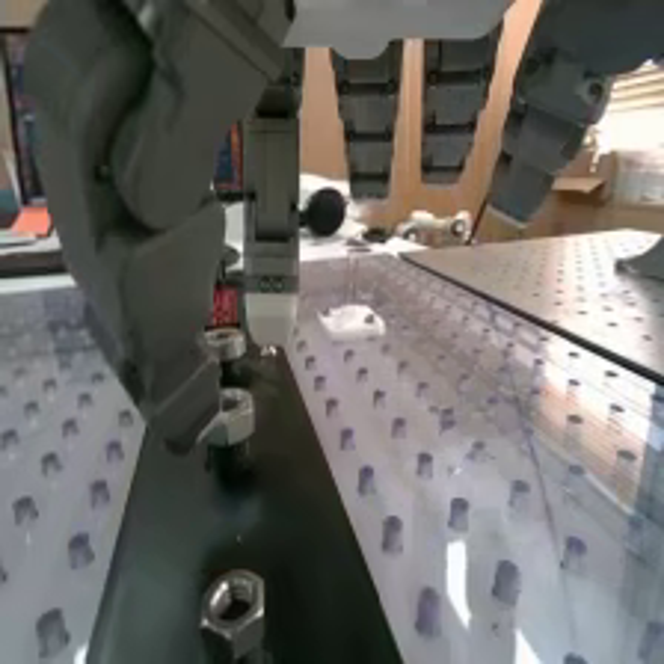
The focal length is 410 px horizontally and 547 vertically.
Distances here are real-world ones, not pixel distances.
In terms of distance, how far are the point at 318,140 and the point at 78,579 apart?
2545 mm

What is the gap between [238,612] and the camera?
0.287ft

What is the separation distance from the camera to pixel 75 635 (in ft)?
0.348

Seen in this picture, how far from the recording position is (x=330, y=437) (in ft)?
0.581

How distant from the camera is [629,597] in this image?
0.355 ft

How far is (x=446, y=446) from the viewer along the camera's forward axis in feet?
0.552

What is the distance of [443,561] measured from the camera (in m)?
0.121

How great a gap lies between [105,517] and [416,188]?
2.825 metres

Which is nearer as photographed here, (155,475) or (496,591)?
(496,591)

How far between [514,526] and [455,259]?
1.251ft

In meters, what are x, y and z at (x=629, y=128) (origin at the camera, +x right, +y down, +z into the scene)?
(1.878, -0.973, 2.576)

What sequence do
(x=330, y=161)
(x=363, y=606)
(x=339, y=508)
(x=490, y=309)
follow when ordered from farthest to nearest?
(x=330, y=161), (x=490, y=309), (x=339, y=508), (x=363, y=606)

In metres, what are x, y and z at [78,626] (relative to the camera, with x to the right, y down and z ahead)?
(-0.069, 0.060, 0.108)

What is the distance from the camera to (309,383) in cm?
22.0

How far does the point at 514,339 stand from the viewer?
262 mm

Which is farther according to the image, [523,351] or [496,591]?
[523,351]

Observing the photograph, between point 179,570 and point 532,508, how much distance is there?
4.43 inches
